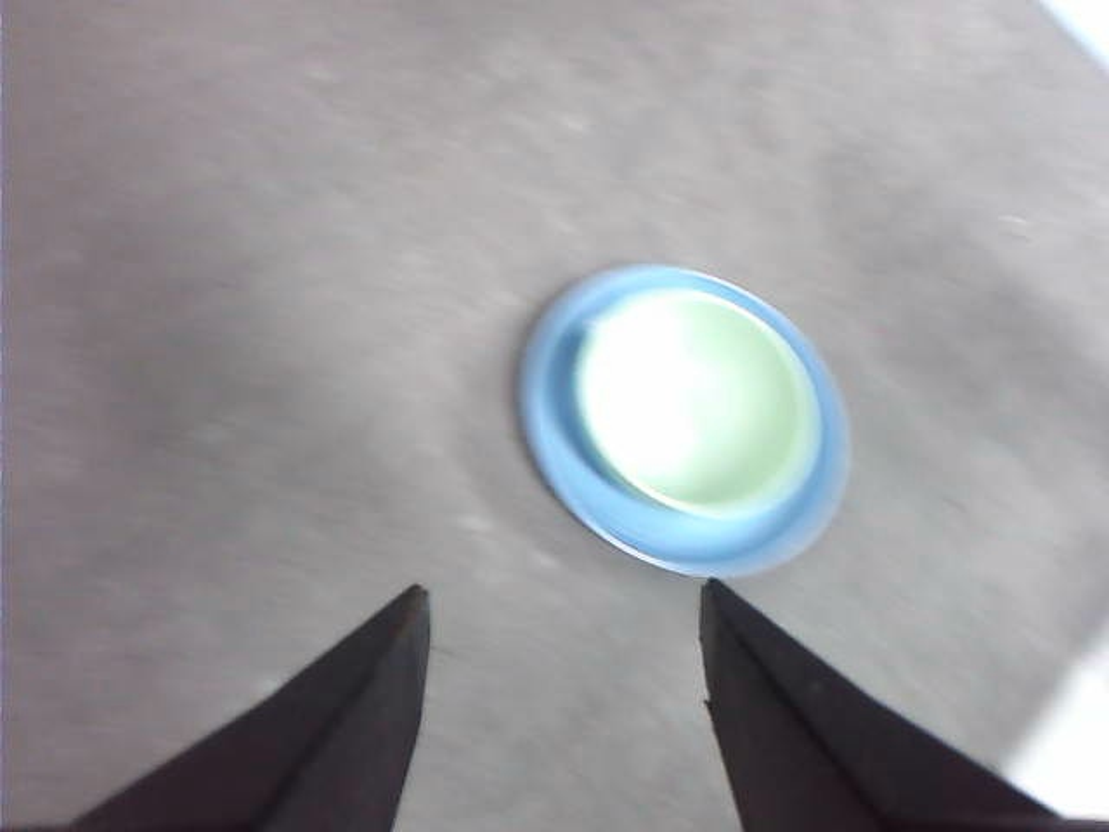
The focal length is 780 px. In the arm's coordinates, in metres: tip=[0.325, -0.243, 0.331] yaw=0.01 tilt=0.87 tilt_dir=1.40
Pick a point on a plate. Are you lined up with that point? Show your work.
Plate: at (555, 442)
Going straight down, the gripper lands at: (442, 764)
Error right in the picture ≈ 0.051 m
Error up in the picture ≈ 0.169 m
Picture right, in the arm's axes = (cos(yaw), sin(yaw)) = (cos(0.01), sin(0.01)) = (1.000, 0.010)
Picture up, in the arm's axes = (-sin(yaw), cos(yaw)) = (-0.010, 1.000)
Move = error right × picture right + error up × picture up = 0.051 × (1.000, 0.010) + 0.169 × (-0.010, 1.000) = (0.049, 0.170) m
Target = tip + move = (0.325, -0.243) + (0.049, 0.170) = (0.374, -0.073) m
Distance to move = √(0.049² + 0.170²) = 0.177 m
Lined up (within 0.02 m)? 0.177 ≥ 0.02, so no
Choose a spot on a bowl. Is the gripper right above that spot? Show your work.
Bowl: at (697, 399)
Going straight down, the gripper lands at: (442, 764)
Error right in the picture ≈ 0.145 m
Error up in the picture ≈ 0.214 m
Picture right, in the arm's axes = (cos(yaw), sin(yaw)) = (cos(0.01), sin(0.01)) = (1.000, 0.010)
Picture up, in the arm's axes = (-sin(yaw), cos(yaw)) = (-0.010, 1.000)
Move = error right × picture right + error up × picture up = 0.145 × (1.000, 0.010) + 0.214 × (-0.010, 1.000) = (0.143, 0.215) m
Target = tip + move = (0.325, -0.243) + (0.143, 0.215) = (0.468, -0.028) m
Distance to move = √(0.143² + 0.215²) = 0.258 m
Lined up (within 0.02 m)? 0.258 ≥ 0.02, so no
